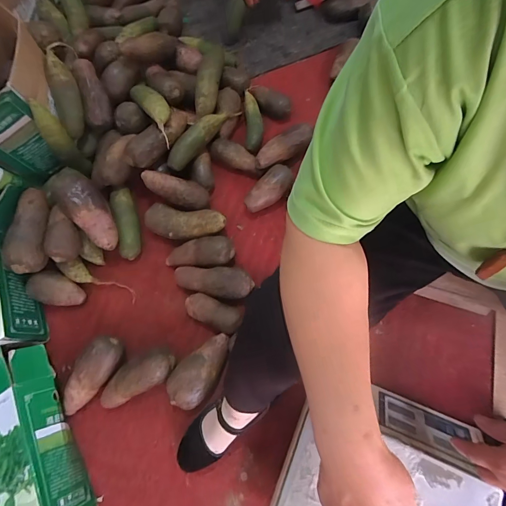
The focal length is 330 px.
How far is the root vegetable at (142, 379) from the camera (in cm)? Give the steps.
Edges: (100, 399), (175, 357)
Actual size ≈ 17.8 cm
Size in the image = √((175 - 100)² + (399 - 357)²) = 86 px
Depth = focal length × actual size / size in the image = 330 × 17.8 / 86 = 68.3 cm
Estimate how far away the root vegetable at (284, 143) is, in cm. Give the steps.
Edges: (257, 162), (313, 130)
Actual size ≈ 16.2 cm
Size in the image = √((313 - 257)² + (162 - 130)²) = 64 px
Depth = focal length × actual size / size in the image = 330 × 16.2 / 64 = 83.5 cm
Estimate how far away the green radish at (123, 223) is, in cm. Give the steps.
Edges: (119, 187), (133, 260)
Actual size ≈ 18.0 cm
Size in the image = √((133 - 119)² + (260 - 187)²) = 74 px
Depth = focal length × actual size / size in the image = 330 × 18.0 / 74 = 80.3 cm
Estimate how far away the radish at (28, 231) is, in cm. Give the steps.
Edges: (28, 188), (25, 274)
Actual size ≈ 19.0 cm
Size in the image = √((28 - 25)² + (274 - 188)²) = 86 px
Depth = focal length × actual size / size in the image = 330 × 19.0 / 86 = 72.9 cm
